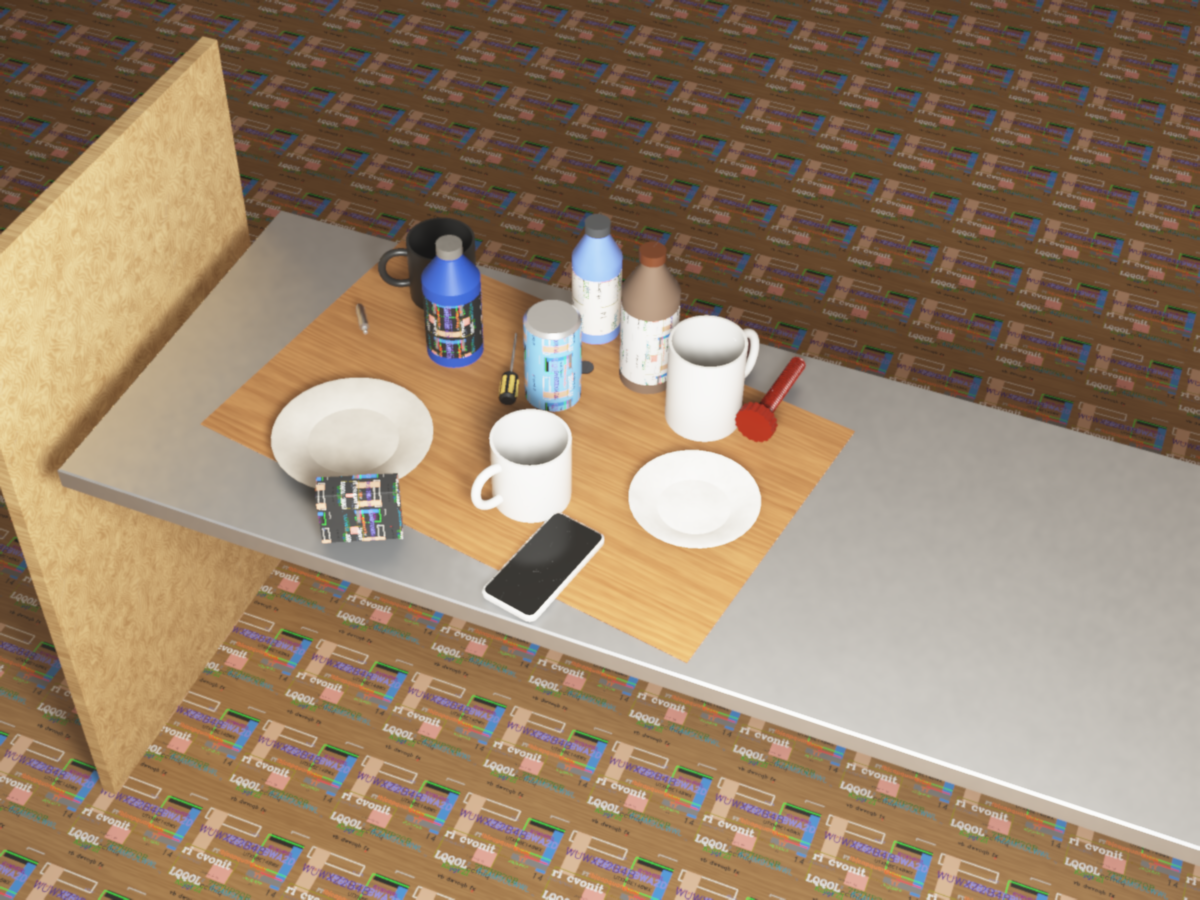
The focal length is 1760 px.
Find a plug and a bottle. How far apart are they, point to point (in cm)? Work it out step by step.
Plug: at (362, 318), depth ≈ 213.9 cm
Bottle: at (648, 321), depth ≈ 198.9 cm
Gap across the image ≈ 34.4 cm
Depth gap = 213.9 - 198.9 = 15.0 cm
Total distance = √(gap across the image² + depth gap²) = √(34.4² + 15.0²) = 37.5 cm
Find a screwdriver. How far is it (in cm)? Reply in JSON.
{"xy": [509, 382], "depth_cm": 205.2}
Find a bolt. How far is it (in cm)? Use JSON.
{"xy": [762, 413], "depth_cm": 198.7}
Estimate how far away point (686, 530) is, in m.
1.918
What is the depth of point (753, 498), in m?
1.936
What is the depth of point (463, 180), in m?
3.465
